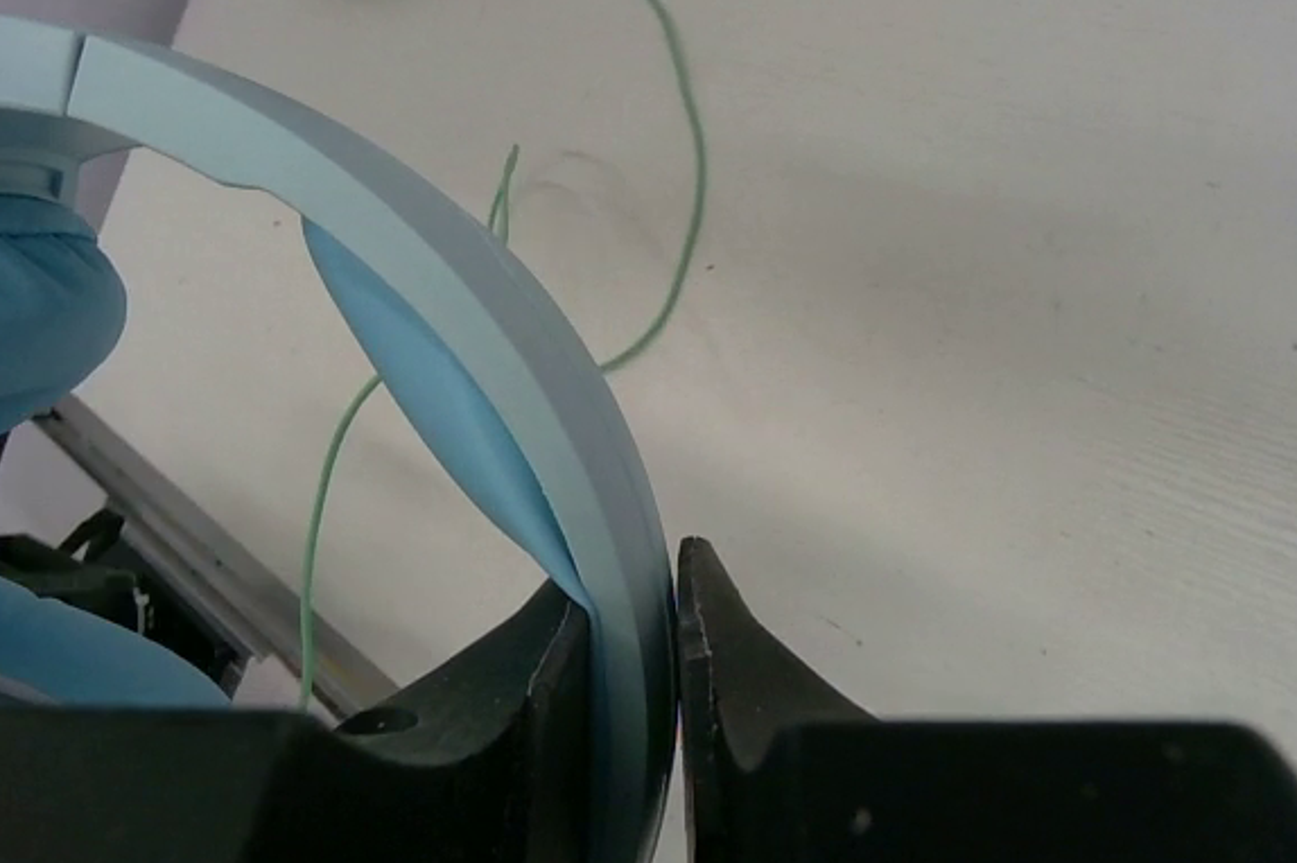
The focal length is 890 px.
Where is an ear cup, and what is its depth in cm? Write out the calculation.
Position in the image: (44, 301)
Endpoints: (44, 202), (44, 407)
Size in the image = 407 - 202 = 205 px
Physical size ≈ 3.0 cm
Depth = focal length * physical size / size in the image = 890 * 3.0 / 205 = 13.0 cm
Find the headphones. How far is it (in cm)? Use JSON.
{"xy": [475, 353], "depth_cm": 10.0}
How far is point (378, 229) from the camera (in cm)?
9.8
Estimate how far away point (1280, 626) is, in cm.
29.7
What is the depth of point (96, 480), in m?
0.704
